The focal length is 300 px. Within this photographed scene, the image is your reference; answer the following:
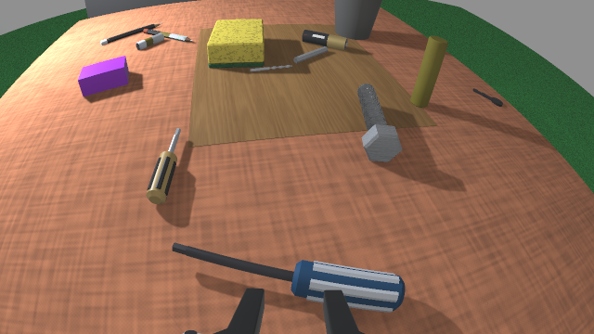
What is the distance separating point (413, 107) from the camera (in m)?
0.344

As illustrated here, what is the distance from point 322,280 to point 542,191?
0.272 m

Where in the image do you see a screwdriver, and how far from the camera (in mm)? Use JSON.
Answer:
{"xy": [319, 279], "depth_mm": 160}

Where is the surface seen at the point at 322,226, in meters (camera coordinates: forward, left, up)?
(0.213, -0.018, -0.043)

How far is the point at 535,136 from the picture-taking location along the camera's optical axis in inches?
13.11

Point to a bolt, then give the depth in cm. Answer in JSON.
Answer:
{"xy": [379, 135], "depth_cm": 24.6}

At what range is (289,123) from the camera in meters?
0.298

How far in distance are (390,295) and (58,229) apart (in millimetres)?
244

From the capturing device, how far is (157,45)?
0.440m

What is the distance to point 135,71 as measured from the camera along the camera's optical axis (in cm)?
37.1

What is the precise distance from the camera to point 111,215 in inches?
7.97

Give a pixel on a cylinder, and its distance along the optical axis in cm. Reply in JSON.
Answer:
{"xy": [429, 70], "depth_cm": 31.0}

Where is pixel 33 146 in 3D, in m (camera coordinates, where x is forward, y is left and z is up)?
(0.250, 0.293, 0.023)

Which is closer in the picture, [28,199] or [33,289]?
[33,289]

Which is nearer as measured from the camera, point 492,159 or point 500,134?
point 492,159

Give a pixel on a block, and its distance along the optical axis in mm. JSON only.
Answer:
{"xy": [104, 76], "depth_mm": 321}

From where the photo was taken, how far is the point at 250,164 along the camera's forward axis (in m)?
0.254

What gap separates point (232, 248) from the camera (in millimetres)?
195

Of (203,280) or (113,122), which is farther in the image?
(113,122)

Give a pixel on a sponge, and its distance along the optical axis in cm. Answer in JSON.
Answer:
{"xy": [237, 44], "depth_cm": 36.0}

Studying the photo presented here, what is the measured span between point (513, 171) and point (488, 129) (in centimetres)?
7.5

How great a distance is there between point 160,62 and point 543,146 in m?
0.552
